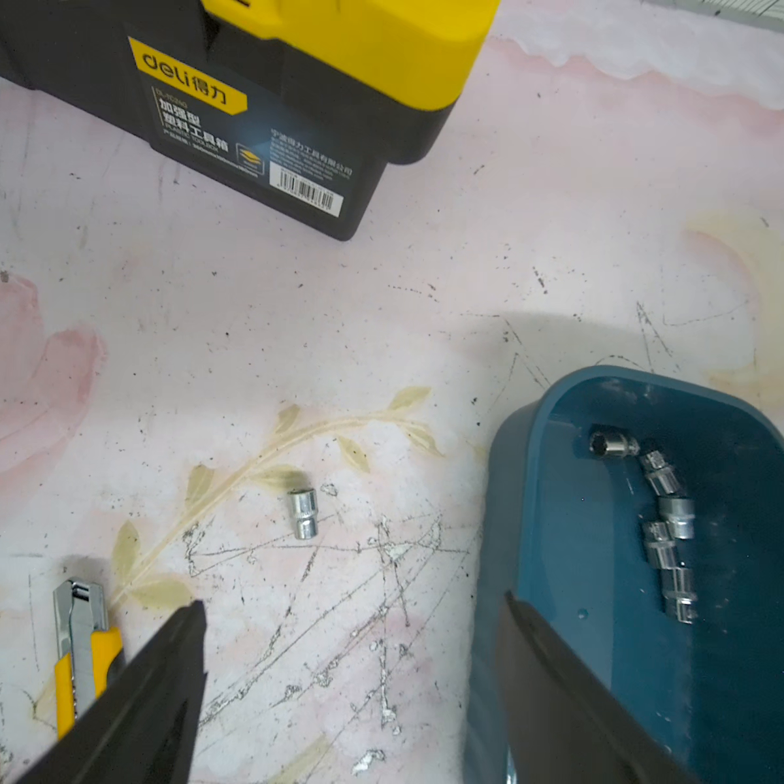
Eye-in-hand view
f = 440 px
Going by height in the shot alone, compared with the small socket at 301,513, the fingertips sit lower.
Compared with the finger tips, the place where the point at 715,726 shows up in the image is lower.
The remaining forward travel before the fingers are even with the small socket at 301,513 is 11.5 centimeters.
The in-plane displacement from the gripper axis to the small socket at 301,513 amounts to 2.7 centimeters left and 7.4 centimeters down.
